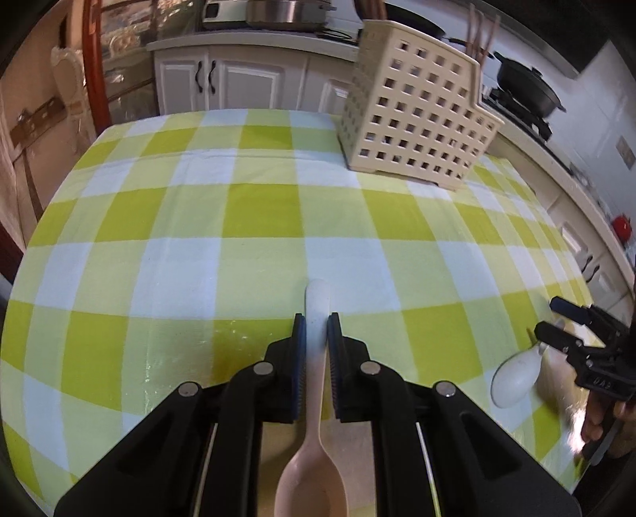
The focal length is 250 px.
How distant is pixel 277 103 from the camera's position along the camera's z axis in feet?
1.99

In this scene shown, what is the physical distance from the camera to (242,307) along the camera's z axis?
0.432 ft

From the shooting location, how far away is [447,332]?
5.68 inches

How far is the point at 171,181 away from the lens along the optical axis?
0.581 ft

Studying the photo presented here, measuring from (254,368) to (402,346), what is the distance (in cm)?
9.3

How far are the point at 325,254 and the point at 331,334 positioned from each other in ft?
0.23

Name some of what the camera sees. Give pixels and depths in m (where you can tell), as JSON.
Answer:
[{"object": "dark pan", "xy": [528, 87]}, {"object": "pink spoon", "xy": [315, 397], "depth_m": 0.108}]

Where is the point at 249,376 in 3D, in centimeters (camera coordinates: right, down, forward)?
(-2.3, 3.8, 7.4)

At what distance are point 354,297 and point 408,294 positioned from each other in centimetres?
3.9

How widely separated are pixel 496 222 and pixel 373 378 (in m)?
0.27

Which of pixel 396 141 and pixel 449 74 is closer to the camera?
pixel 449 74

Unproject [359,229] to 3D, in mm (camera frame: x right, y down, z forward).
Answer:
(32, -24, 181)

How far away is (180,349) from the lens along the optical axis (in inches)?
4.34

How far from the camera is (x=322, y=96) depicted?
21.28 inches

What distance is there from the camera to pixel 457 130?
0.597 feet

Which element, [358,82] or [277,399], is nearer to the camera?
[277,399]

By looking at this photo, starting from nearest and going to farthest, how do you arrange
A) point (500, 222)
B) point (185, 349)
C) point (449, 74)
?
point (185, 349) < point (449, 74) < point (500, 222)

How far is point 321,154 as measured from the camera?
0.23 meters
